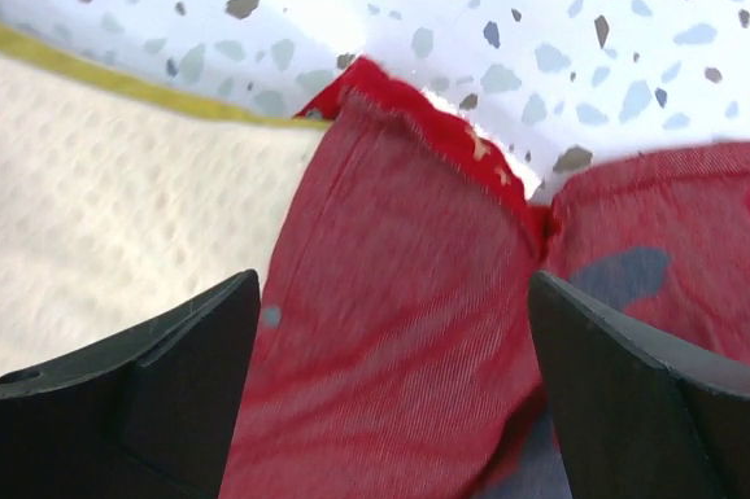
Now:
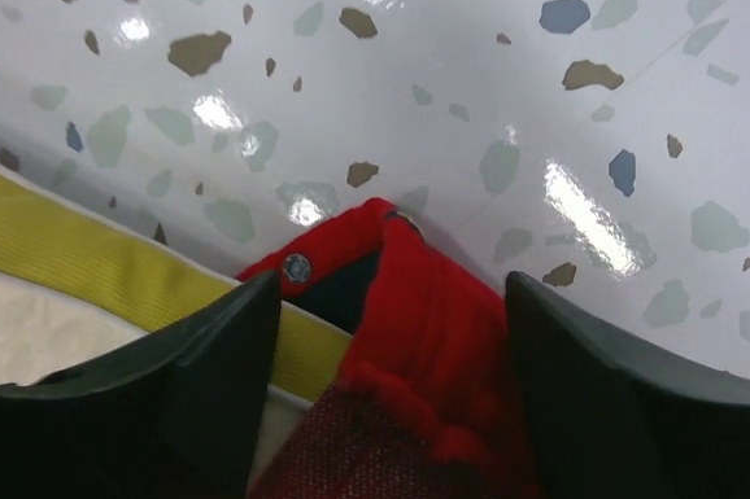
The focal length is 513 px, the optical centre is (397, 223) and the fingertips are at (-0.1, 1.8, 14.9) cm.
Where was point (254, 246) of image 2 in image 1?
[286, 116]
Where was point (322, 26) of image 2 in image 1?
out of view
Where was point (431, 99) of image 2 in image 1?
[379, 10]
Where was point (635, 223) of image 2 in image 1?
[504, 63]
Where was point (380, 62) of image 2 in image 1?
out of view
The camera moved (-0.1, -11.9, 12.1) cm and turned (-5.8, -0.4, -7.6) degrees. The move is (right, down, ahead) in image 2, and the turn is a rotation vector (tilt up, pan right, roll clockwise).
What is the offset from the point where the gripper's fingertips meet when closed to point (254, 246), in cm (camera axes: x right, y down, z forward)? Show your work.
Match in image 1: (286, 116)
Lens distortion: small
Without the rotation = (286, 116) rotated by (5.8, 0.4, 7.6) degrees = (306, 47)
Shift in y = 47 − 246 = -199 px
Pixels from centre = 47 − 223 = -176 px
Depth = (focal length × move down − pixels from centre × move ahead) / shift = (513 × (-11.9) − (-176) × 12.1) / (-199) = (-6104.7 − (-2129.6)) / (-199) = -3975.1 / (-199) = 20.0 cm
Right of the camera = (x − centre x) × depth / focal length = (254 − 397) × 20.0 / 513 = -5.6 cm
Down from the camera = (y − centre y) × depth / focal length = (246 − 223) × 20.0 / 513 = 0.9 cm
Offset = (right, down, depth) − fingertips = (-5.6, 0.9, 20.0) − (-0.1, 1.8, 14.9) = (-5.5, -0.9, 5.1) cm
Between the fingers? no
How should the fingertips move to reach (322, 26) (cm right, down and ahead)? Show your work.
Match in image 1: out of view, so can't triangulate
Depth by eye ≈ 17.6 cm
Right of the camera = (x − centre x) × depth / focal length = (322 − 397) × 17.6 / 513 = -2.6 cm
Down from the camera = (y − centre y) × depth / focal length = (26 − 223) × 17.6 / 513 = -6.8 cm
Offset = (right, down, depth) − fingertips = (-2.6, -6.8, 17.6) − (-0.1, 1.8, 14.9) = (-2.5, -8.6, 2.7) cm
Between the fingers? no
